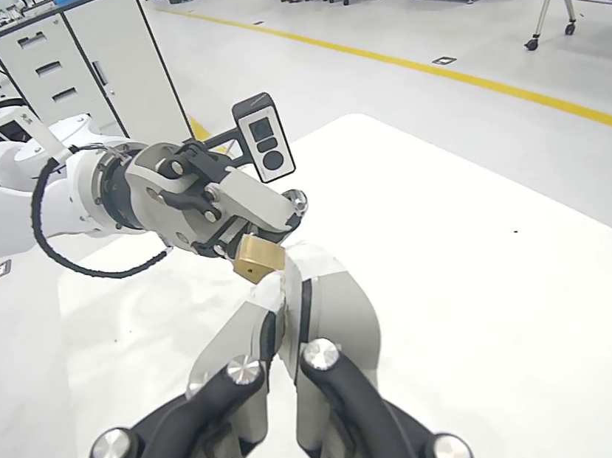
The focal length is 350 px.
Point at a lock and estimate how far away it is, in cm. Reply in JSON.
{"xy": [257, 259], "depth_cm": 18.4}
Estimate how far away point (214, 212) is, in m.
0.21
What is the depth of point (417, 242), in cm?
41.6
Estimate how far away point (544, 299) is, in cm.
33.0
